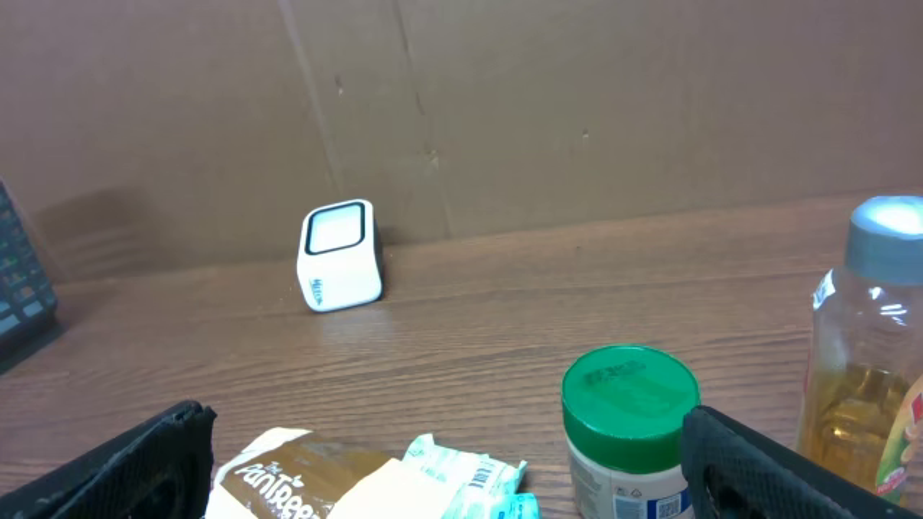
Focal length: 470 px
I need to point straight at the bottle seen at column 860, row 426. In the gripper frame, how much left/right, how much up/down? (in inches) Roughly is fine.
7 in to the right, then 3 in down
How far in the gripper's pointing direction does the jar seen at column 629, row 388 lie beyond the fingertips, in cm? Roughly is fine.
11 cm
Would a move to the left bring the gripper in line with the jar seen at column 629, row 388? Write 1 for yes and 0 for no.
0
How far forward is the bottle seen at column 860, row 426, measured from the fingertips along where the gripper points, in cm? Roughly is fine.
8 cm
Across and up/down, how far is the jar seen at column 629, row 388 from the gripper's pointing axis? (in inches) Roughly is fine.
3 in to the right, then 3 in down
